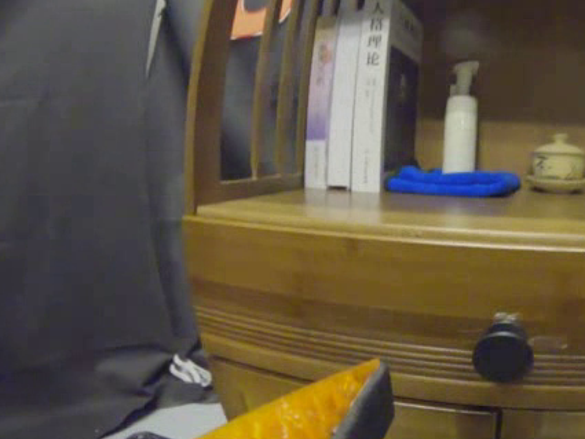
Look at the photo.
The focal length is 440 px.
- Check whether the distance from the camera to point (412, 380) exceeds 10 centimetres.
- Yes
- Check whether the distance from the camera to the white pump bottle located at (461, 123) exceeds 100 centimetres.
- No
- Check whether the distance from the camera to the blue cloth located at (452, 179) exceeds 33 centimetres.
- Yes
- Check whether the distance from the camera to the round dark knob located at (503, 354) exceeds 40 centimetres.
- No
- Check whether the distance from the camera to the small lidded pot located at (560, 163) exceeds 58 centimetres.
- No
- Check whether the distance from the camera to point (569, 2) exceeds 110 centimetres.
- No
